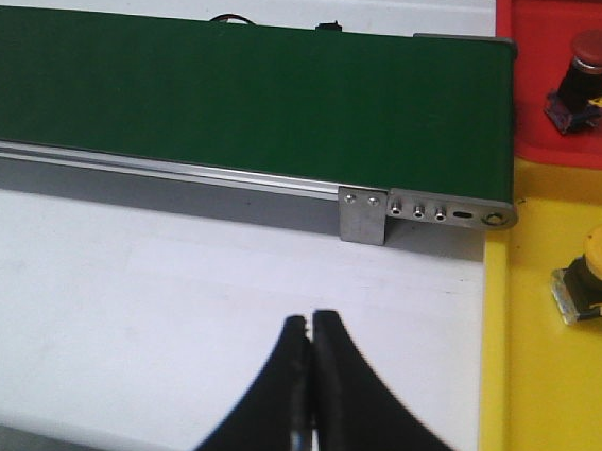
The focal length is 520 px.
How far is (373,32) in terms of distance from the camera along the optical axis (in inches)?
20.60

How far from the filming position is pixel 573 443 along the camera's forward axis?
1.027 ft

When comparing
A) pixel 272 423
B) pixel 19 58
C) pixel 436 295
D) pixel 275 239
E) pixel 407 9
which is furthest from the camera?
pixel 407 9

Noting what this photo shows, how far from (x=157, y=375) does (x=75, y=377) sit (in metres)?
0.06

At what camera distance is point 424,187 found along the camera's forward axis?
0.34m

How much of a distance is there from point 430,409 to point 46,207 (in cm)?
33.9

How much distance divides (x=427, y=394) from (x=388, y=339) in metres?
0.04

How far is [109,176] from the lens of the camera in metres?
0.45

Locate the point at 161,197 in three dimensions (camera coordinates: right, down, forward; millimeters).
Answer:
(-116, -23, 438)

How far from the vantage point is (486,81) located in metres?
0.38

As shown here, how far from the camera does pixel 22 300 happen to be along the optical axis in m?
0.40

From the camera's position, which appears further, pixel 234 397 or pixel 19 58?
pixel 19 58

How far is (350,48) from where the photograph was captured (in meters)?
0.41

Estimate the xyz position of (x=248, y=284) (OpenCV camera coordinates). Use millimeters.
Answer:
(-38, 44, 388)

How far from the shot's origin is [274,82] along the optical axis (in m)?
0.40

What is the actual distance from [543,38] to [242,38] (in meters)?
0.29

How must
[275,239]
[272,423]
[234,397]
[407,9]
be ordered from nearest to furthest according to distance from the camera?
[272,423]
[234,397]
[275,239]
[407,9]

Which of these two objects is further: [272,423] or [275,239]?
[275,239]

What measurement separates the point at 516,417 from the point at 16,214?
40.6 centimetres

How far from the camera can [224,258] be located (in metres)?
0.40

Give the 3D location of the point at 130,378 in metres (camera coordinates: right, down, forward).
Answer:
(-0.115, 0.103, 0.358)

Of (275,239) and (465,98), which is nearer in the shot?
(465,98)

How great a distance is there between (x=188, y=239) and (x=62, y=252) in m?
0.10
